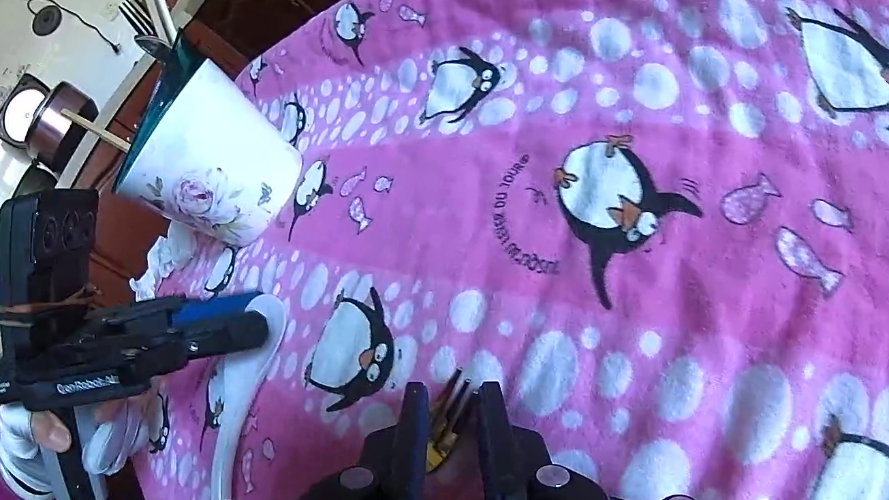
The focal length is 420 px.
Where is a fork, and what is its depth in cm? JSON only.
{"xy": [453, 401], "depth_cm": 12.8}
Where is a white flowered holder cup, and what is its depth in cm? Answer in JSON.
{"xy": [214, 167], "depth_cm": 23.5}
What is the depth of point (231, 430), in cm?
19.6
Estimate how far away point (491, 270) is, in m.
0.143
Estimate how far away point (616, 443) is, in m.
0.094
